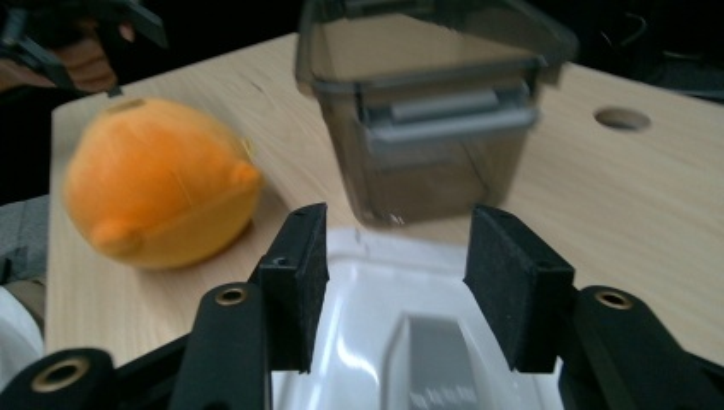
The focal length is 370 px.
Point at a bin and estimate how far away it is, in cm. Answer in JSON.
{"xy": [424, 72], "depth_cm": 19.9}
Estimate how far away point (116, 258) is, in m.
0.232
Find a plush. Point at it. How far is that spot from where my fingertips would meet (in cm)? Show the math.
Where the fingertips would meet: at (391, 226), depth ≈ 11.2 cm
Plush: at (164, 181), depth ≈ 23.2 cm
Ahead = object depth - fingertip depth = 23.2 - 11.2 = 12.0 cm
Right of the fingertips ≈ -13.3 cm
Down from the fingertips ≈ -2.1 cm
Total distance = √(ahead² + right² + down²) = √(12.0² + (-13.3)² + (-2.1)²) = 18.0 cm
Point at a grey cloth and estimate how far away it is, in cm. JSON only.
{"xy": [23, 216], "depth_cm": 148.8}
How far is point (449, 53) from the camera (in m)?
0.397
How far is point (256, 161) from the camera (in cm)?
38.6
